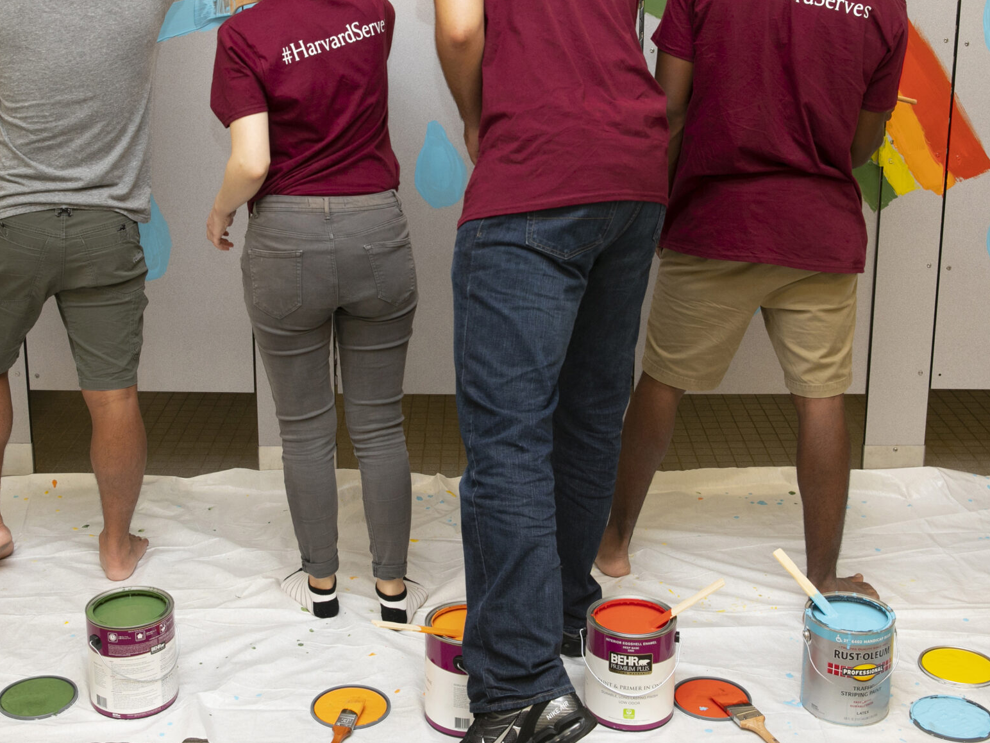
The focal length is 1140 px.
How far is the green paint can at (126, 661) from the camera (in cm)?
176.0
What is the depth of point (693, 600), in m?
1.81
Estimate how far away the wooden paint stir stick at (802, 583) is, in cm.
176.5
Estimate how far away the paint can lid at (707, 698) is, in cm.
180.5
